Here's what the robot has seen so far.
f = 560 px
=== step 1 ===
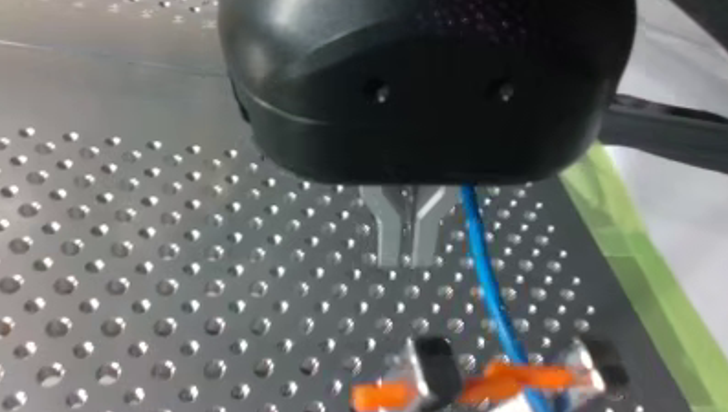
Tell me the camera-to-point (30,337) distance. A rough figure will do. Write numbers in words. Eight inches.
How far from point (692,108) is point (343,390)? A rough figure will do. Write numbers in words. Nineteen inches.
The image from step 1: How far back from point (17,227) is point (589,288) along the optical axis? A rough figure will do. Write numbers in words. Three inches.
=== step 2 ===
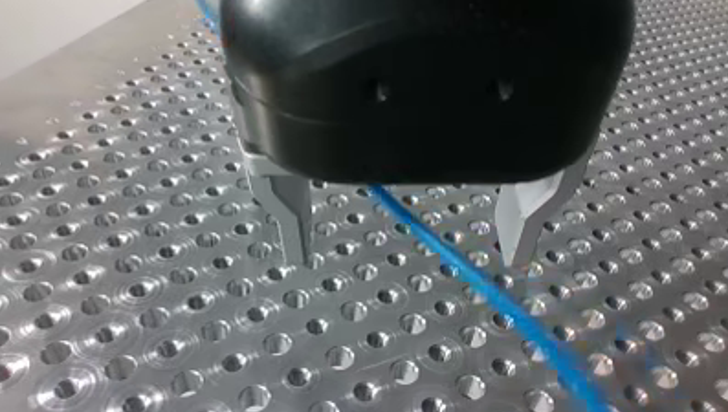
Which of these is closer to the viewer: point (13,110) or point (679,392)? Point (679,392).
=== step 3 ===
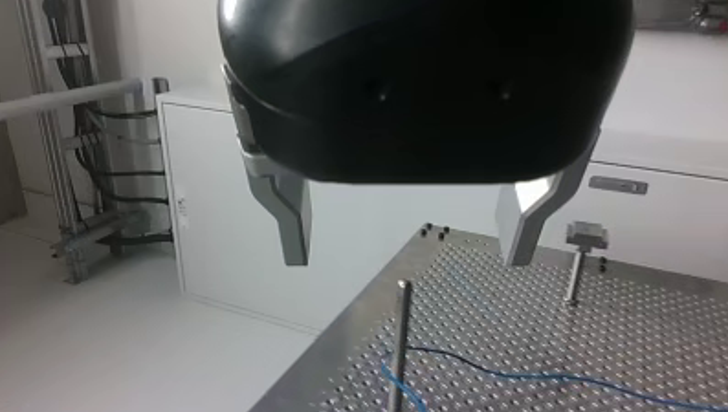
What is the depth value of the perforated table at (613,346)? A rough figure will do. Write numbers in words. Twenty-five inches.
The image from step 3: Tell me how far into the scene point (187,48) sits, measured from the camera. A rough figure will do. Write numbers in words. Seventy-four inches.
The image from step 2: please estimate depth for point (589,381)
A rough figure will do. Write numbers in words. Seven inches.
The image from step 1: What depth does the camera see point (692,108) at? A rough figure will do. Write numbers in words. Twenty-two inches.
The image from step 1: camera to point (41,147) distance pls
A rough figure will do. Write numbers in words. Eleven inches.
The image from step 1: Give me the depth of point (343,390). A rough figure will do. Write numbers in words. Nine inches.
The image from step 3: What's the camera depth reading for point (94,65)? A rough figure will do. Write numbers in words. Seventy-seven inches.
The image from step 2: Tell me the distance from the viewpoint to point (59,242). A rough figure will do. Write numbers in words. Eight inches.
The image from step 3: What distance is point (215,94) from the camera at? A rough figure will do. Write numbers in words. Sixty-eight inches.
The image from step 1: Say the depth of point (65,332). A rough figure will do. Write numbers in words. Nine inches.
